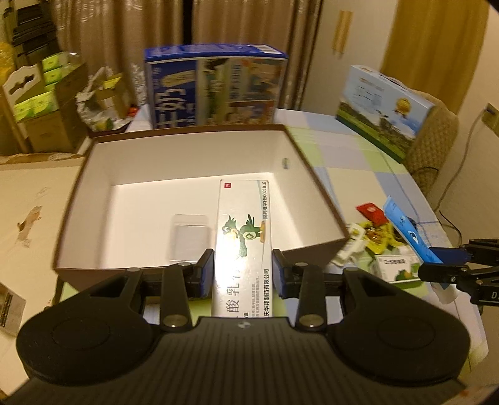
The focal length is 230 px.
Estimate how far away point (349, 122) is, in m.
0.675
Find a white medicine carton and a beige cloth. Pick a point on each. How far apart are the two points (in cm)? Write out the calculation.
White medicine carton: at (243, 246), depth ≈ 14.9 cm
Beige cloth: at (283, 24), depth ≈ 111.6 cm
Gap in the image plane ≈ 111.1 cm
Depth gap = 111.6 - 14.9 = 96.7 cm
Straight-line distance = sqrt(gap in the image plane^2 + depth gap^2) = sqrt(111.1^2 + 96.7^2) = 147.3 cm
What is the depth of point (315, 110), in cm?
128.9
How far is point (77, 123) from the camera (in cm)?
93.2
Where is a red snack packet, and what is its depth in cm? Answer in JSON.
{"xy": [375, 214], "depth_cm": 40.2}
